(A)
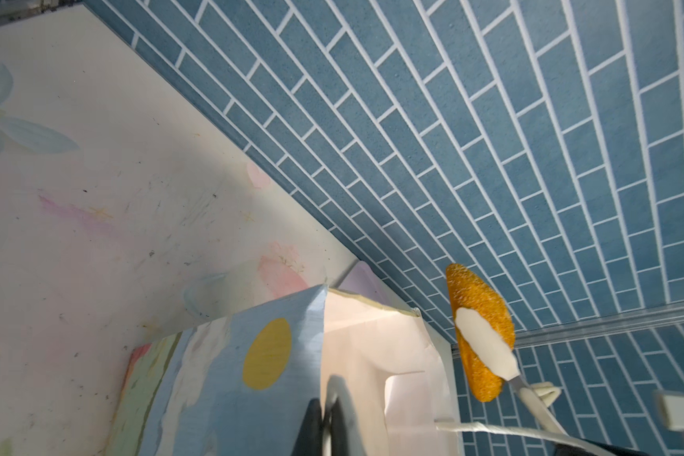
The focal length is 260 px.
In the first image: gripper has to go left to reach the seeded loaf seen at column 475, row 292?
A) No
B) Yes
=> A)
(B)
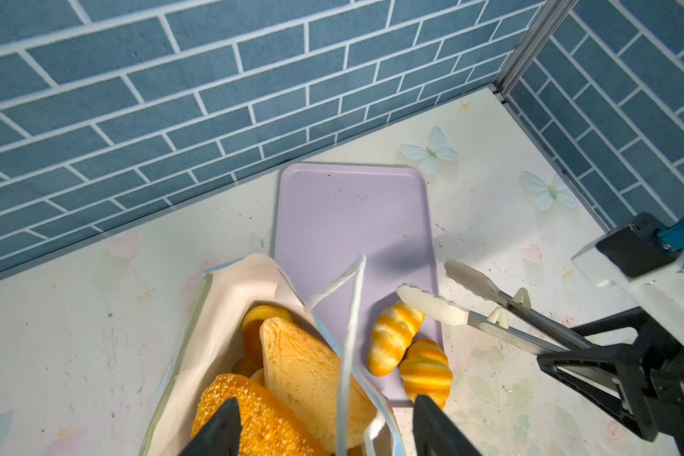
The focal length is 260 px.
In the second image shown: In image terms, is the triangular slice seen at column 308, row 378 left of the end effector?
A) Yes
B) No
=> A)
